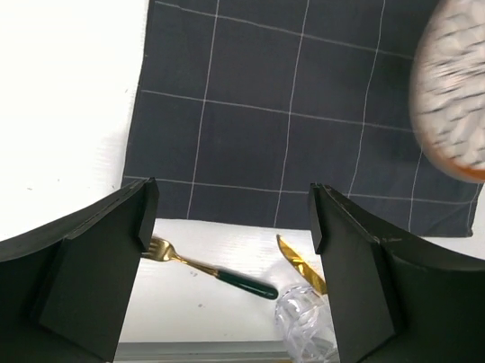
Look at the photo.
**Lateral shift needed to align the end effector with the fork at pixel <161, 251>?**
84 mm left

**Lateral shift needed to align the end effector with the knife at pixel <301, 266>?**
75 mm right

**Along the approach direction, how far is the fork at pixel <161, 251> past the fingertips?**
About 74 mm

